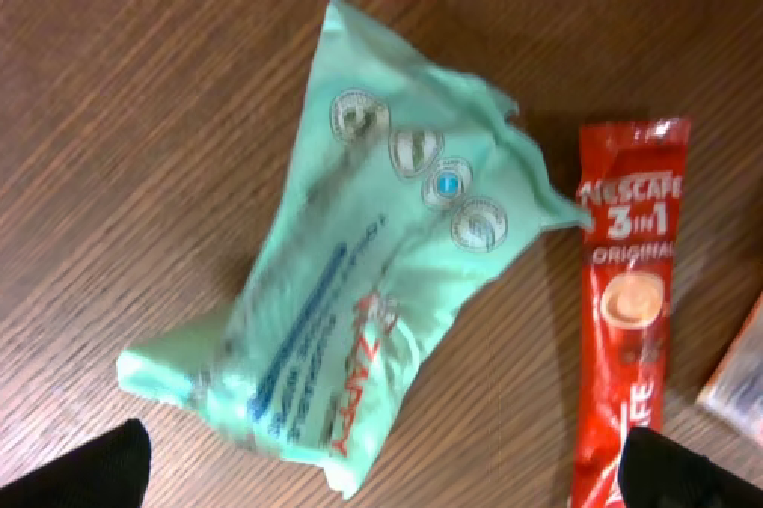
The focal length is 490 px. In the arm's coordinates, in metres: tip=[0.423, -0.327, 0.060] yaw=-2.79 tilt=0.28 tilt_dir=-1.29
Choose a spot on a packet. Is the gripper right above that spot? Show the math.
Packet: pixel (421, 201)
Spot straight below the gripper: (381, 348)
Offset right in the picture: about 0.010 m
Offset up in the picture: about 0.047 m
Picture right, in the arm's axes = (cos(yaw), sin(yaw)) = (cos(-2.79), sin(-2.79)) = (-0.939, -0.344)
Picture up, in the arm's axes = (-sin(yaw), cos(yaw)) = (0.344, -0.939)
Move = offset right * picture right + offset up * picture up = 0.010 * (-0.939, -0.344) + 0.047 * (0.344, -0.939) = (0.007, -0.048) m
Goal = tip + move = (0.423, -0.327) + (0.007, -0.048) = (0.430, -0.375) m
Length of the move = sqrt(0.007^2 + (-0.048)^2) = 0.049 m
Lined up (within 0.02 m)? 0.049 >= 0.02, so no
